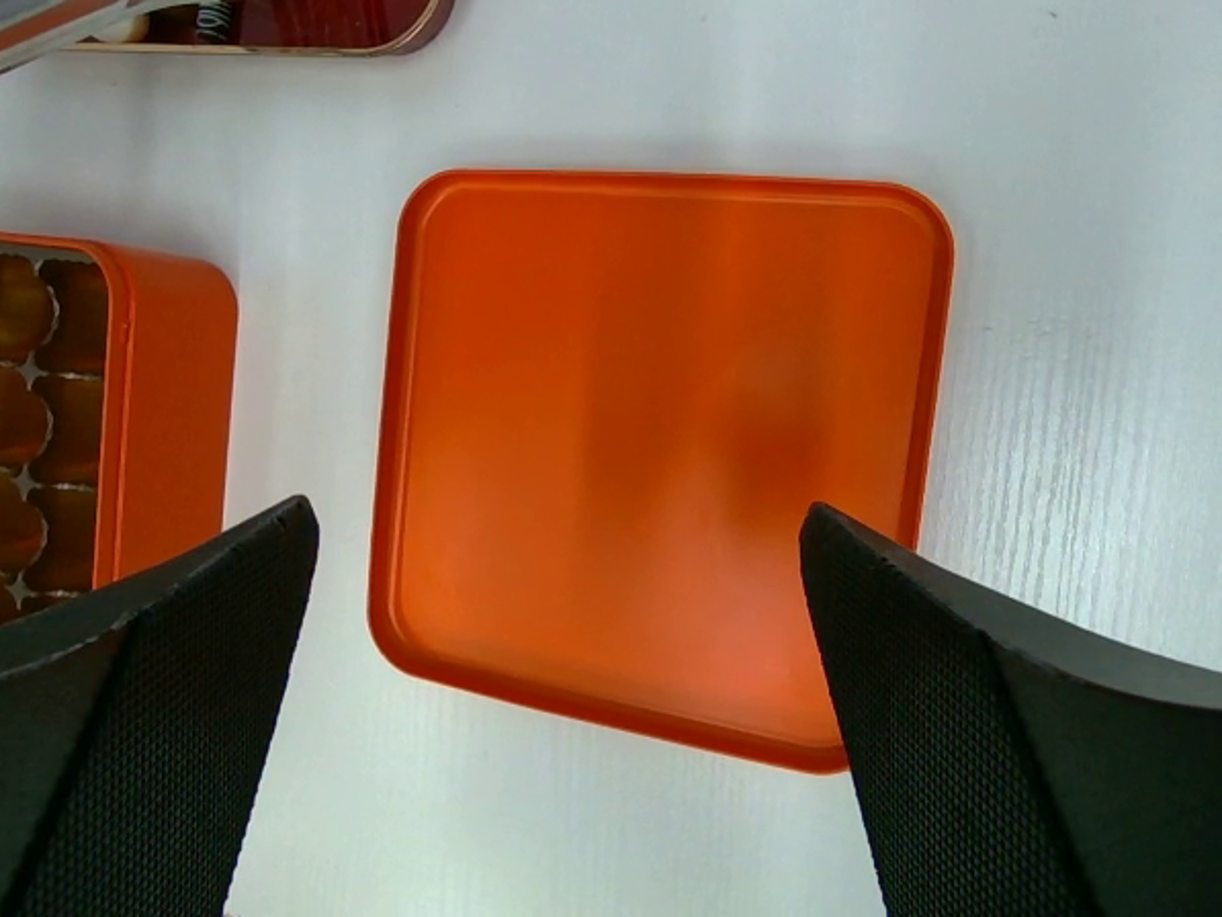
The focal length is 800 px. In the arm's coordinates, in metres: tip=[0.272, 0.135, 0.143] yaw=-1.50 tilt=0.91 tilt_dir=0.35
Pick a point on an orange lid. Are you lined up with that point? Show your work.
Orange lid: at (660, 449)
Spot straight below the gripper: (689, 473)
Gap right in the image: about -0.009 m
Gap up in the image: about 0.008 m
Image right, in the arm's axes = (cos(yaw), sin(yaw)) = (cos(-1.50), sin(-1.50)) = (0.071, -0.997)
Image up, in the arm's axes = (-sin(yaw), cos(yaw)) = (0.997, 0.071)
Move = gap right * image right + gap up * image up = -0.009 * (0.071, -0.997) + 0.008 * (0.997, 0.071) = (0.007, 0.010) m
Goal = tip + move = (0.272, 0.135) + (0.007, 0.010) = (0.279, 0.145) m
Distance to move = sqrt(0.007^2 + 0.010^2) = 0.012 m
Lined up (within 0.02 m)? 0.012 < 0.02, so yes
